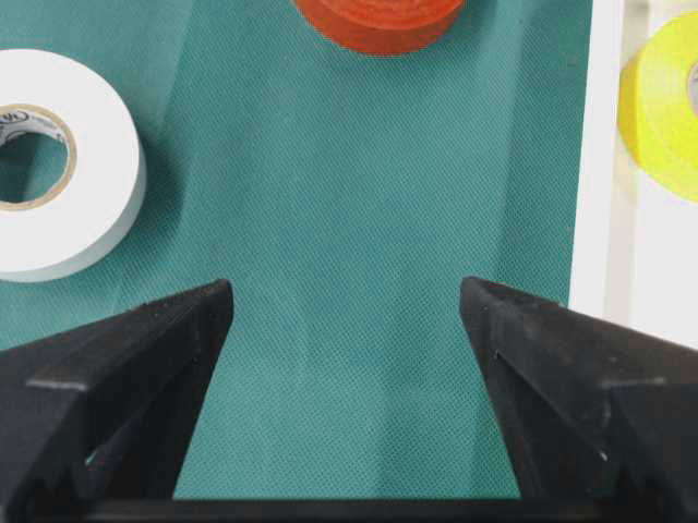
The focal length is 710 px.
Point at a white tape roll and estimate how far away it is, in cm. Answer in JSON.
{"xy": [59, 233], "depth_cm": 22.6}
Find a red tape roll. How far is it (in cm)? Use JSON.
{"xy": [366, 26], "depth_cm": 25.5}
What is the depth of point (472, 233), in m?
0.265
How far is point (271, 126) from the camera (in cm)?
26.4
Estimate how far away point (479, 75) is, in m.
0.279
